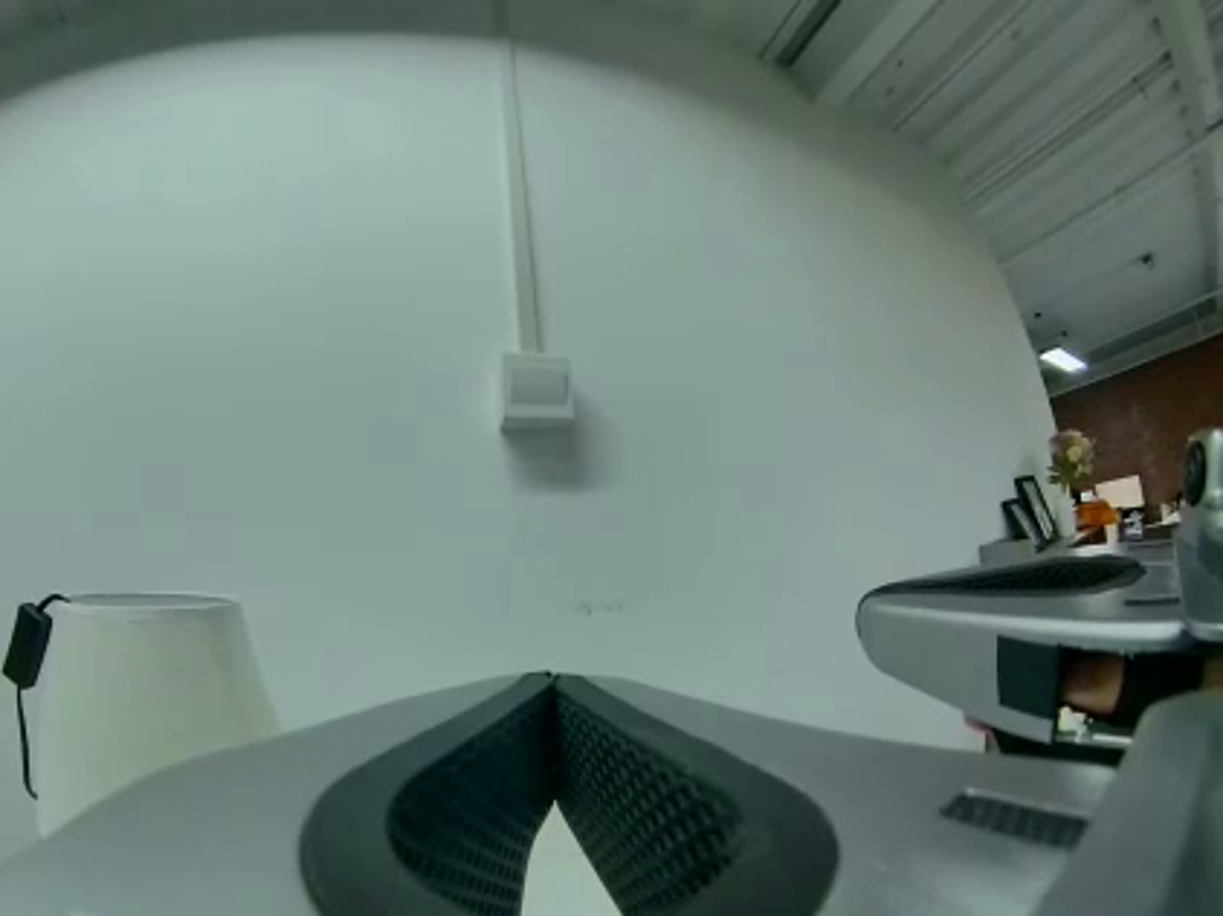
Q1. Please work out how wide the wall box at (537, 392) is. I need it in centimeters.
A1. 8

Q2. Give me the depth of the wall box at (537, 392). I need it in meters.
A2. 0.50

